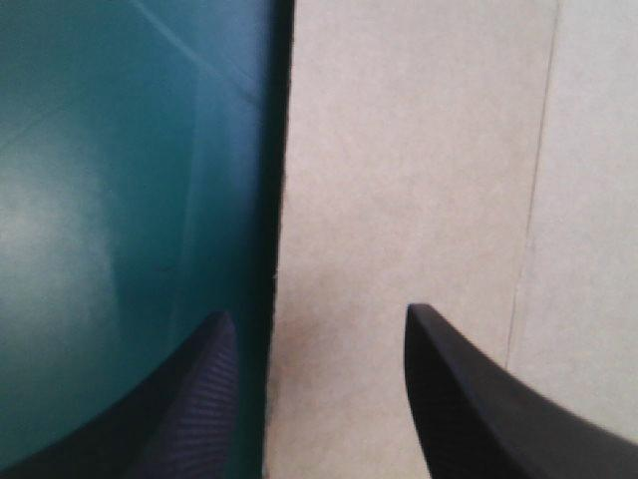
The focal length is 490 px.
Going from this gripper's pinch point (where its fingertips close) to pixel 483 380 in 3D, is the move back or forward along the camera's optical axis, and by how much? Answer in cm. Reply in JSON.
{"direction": "back", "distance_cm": 3.8}

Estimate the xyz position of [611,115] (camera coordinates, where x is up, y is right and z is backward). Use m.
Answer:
(0.037, 0.111, -0.187)

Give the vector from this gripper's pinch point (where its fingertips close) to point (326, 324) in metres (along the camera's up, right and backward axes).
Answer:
(-0.005, 0.002, -0.044)

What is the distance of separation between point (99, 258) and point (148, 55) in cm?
6.6

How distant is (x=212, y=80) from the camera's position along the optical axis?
159mm

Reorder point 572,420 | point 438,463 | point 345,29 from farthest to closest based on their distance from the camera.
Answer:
point 345,29, point 438,463, point 572,420

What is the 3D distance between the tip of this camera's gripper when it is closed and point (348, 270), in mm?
47

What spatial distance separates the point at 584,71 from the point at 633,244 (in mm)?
72

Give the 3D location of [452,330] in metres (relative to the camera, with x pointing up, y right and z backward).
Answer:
(-0.024, 0.028, -0.101)

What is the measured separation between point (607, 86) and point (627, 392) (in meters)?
0.126

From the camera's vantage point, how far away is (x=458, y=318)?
182 millimetres

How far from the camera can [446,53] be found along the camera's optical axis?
165 millimetres

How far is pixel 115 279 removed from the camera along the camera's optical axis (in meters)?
0.160

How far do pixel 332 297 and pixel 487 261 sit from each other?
0.202 ft

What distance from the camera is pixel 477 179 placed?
17.5 centimetres

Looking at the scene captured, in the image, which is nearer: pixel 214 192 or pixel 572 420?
pixel 572 420

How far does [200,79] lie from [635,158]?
0.165m

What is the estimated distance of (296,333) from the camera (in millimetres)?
161

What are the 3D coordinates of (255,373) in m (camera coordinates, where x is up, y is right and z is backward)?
(-0.056, -0.021, -0.174)

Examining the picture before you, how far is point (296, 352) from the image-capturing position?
0.531 ft

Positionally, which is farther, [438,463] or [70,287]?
[70,287]

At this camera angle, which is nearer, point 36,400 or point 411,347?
point 411,347

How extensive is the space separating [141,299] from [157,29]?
3.40 inches

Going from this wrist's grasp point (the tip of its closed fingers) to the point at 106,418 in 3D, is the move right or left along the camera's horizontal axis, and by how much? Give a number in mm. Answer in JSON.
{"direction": "left", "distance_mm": 33}

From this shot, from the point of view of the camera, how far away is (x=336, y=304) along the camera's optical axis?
0.540ft

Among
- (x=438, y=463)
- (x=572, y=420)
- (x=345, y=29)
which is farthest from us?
(x=345, y=29)

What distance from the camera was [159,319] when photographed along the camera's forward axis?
0.541 ft
